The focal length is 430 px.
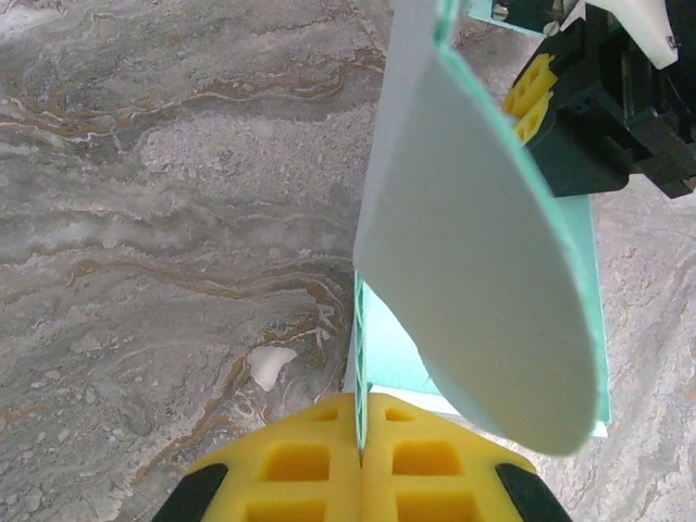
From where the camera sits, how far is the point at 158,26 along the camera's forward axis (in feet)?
0.79

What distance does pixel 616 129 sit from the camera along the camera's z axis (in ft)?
0.61

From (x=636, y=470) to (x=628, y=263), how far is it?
12.2 centimetres

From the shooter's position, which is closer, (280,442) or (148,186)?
(280,442)

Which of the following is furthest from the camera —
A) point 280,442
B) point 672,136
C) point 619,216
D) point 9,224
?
point 619,216

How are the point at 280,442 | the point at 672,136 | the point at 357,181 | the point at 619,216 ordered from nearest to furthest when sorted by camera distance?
the point at 280,442 → the point at 672,136 → the point at 357,181 → the point at 619,216

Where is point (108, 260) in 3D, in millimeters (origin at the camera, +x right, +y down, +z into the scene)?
(-110, -1, 191)

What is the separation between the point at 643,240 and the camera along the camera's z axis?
11.10 inches

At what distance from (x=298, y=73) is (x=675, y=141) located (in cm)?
19.5

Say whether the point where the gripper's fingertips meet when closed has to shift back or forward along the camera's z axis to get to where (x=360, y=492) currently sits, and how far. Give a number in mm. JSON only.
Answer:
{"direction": "back", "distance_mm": 36}

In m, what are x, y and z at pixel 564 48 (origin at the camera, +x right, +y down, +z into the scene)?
(0.096, -0.097, 0.192)

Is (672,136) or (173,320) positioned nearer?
(672,136)

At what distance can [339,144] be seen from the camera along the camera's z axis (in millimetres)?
246

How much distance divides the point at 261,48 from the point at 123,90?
83 millimetres

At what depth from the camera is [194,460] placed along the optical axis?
0.566 ft

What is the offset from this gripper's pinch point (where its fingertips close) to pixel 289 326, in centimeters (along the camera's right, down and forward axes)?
(-3.1, -0.4, 10.9)

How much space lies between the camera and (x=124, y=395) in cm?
17.4

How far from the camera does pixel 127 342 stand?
18.1 cm

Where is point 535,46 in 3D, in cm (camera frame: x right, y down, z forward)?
(14.0, -16.6, 32.5)

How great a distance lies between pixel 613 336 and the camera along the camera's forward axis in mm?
248

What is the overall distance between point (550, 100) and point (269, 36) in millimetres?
170

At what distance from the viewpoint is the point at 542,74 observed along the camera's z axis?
0.20m

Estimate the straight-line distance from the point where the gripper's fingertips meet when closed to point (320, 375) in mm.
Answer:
108

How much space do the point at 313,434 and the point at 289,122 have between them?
8.01 inches

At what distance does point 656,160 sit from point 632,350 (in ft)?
0.43

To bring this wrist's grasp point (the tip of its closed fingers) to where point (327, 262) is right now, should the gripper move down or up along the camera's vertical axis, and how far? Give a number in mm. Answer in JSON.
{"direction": "up", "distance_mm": 35}

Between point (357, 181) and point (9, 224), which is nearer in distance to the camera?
point (9, 224)
